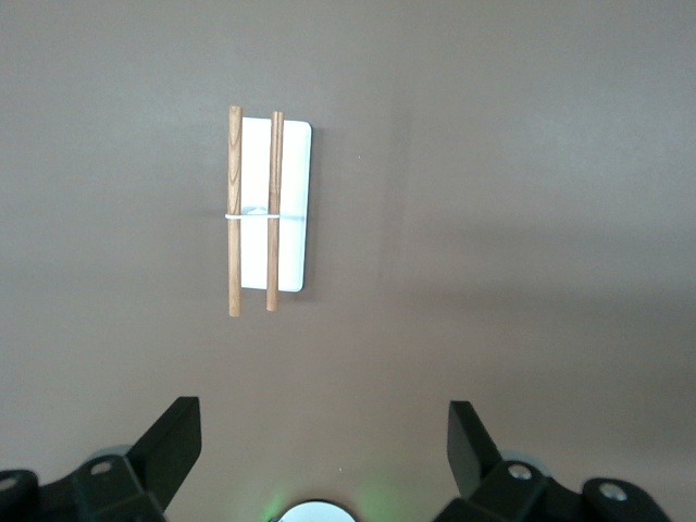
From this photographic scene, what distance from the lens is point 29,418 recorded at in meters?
0.69

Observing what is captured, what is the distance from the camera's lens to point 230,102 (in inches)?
22.61

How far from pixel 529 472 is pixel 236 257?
43.4cm

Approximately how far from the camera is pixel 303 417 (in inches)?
26.43

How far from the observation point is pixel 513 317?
0.62 meters

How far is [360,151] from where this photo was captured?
58.1 cm

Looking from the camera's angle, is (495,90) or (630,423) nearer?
(495,90)

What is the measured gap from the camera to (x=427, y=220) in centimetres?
59.7

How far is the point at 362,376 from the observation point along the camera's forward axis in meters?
0.65

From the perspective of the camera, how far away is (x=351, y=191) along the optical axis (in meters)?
0.59

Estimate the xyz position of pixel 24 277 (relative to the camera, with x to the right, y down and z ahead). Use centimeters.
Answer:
(-50.0, 1.9, 63.9)

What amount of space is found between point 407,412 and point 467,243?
0.922 ft

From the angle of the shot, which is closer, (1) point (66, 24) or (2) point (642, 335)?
(1) point (66, 24)

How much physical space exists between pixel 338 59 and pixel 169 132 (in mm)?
255

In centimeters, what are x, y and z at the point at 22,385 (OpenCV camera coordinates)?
(-53.4, 19.5, 67.8)

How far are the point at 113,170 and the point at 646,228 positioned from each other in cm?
76.0
